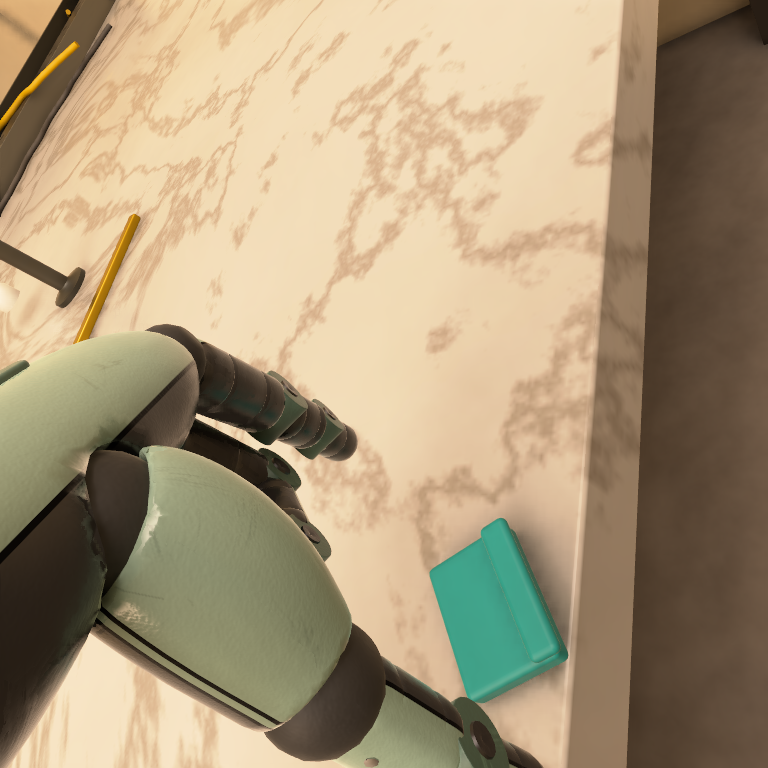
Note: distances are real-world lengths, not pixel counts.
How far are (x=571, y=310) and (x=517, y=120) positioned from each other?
0.362ft

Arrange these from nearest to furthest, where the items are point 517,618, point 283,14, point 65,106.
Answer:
point 517,618
point 283,14
point 65,106

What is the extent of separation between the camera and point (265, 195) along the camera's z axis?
0.418m

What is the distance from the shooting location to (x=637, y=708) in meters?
0.813

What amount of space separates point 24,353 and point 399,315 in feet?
1.720

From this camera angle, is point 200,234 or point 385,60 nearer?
point 385,60

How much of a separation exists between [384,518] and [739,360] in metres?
0.865

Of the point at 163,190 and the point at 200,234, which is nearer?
the point at 200,234

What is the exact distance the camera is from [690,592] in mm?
830

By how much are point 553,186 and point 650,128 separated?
6.6cm

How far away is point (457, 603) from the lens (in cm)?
18.4

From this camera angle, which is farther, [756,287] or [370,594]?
[756,287]

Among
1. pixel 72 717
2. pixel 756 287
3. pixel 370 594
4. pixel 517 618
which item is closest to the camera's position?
pixel 517 618

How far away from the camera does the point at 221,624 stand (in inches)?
2.91

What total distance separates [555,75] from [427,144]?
0.069 metres

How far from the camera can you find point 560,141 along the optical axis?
0.252m

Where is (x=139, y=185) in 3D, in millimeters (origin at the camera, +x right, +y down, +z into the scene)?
(-243, -197, 629)

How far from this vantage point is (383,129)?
13.82 inches

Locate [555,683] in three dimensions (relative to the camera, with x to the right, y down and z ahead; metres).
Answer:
(0.045, 0.078, 0.164)

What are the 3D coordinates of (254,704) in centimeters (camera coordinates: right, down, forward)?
(-1.6, 4.0, 7.8)

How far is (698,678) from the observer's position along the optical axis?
2.570 ft

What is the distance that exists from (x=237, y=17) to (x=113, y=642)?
2.380 feet

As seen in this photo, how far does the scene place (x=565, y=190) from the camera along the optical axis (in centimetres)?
23.8
